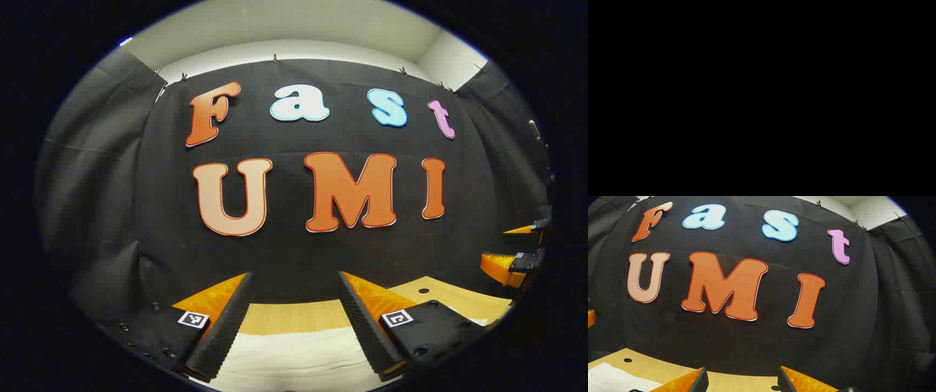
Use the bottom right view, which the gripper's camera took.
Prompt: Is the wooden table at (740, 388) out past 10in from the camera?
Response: Yes

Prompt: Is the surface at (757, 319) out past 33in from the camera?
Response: No

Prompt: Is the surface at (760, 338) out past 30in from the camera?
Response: No

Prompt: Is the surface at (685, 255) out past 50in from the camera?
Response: No

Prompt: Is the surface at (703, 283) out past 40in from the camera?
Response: No

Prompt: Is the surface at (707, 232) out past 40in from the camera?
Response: No

